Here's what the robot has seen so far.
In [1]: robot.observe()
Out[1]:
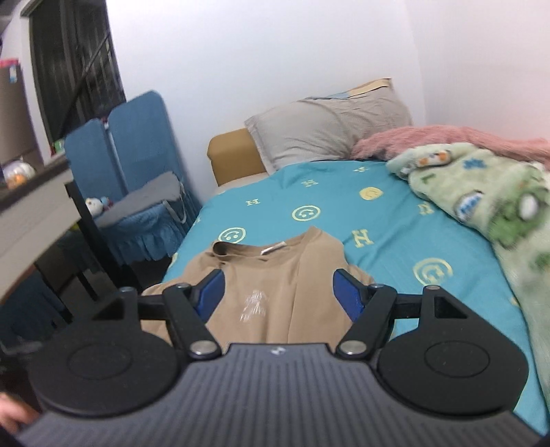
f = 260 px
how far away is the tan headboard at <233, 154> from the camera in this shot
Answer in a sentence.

From the lens, the tan headboard at <233, 154> is about 107.5 cm away.

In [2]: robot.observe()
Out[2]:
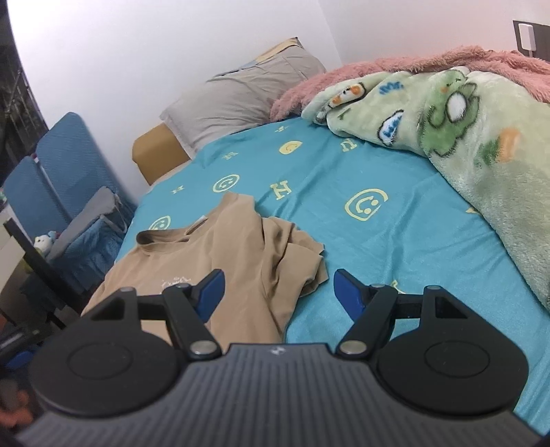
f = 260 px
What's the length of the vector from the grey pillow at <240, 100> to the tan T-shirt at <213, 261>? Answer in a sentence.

The distance separating the grey pillow at <240, 100> and the tan T-shirt at <213, 261> is roughly 74.1 cm.

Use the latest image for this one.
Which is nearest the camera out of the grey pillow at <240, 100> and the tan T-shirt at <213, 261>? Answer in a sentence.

Comparing how far the grey pillow at <240, 100> and the tan T-shirt at <213, 261> are from the camera, the nearer is the tan T-shirt.

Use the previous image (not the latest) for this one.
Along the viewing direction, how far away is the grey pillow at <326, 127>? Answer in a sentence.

The estimated depth of the grey pillow at <326, 127> from the camera is 94.9 cm.

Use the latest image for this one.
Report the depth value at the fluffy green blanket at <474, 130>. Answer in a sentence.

The camera depth at the fluffy green blanket at <474, 130> is 26.7 cm.

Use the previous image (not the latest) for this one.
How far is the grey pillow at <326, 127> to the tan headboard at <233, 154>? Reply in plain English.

Straight-line distance, the grey pillow at <326, 127> to the tan headboard at <233, 154>: 40.8 cm.

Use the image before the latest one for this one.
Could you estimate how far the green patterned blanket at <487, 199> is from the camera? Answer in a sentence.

The camera sees the green patterned blanket at <487, 199> at a depth of 39.1 cm.

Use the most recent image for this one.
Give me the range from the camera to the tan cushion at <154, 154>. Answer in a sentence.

The picture puts the tan cushion at <154, 154> at a depth of 97.2 cm.

